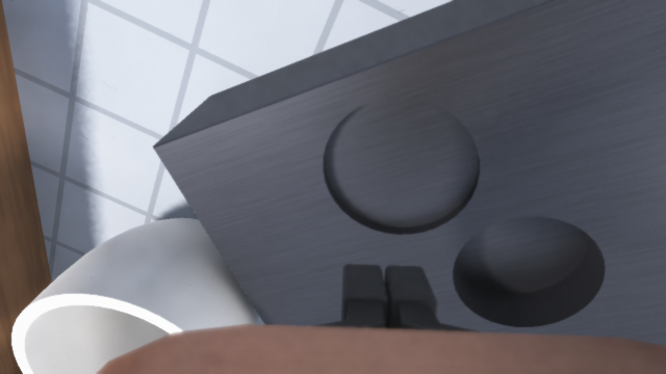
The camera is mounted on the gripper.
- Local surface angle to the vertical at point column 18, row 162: 0°
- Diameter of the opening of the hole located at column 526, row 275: 45 mm
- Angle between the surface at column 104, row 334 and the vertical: 9°
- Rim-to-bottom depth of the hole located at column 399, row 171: 4 mm
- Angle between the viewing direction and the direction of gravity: 32°
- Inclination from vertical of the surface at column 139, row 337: 14°
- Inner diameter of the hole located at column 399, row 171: 46 mm
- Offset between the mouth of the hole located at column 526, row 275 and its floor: 17 mm
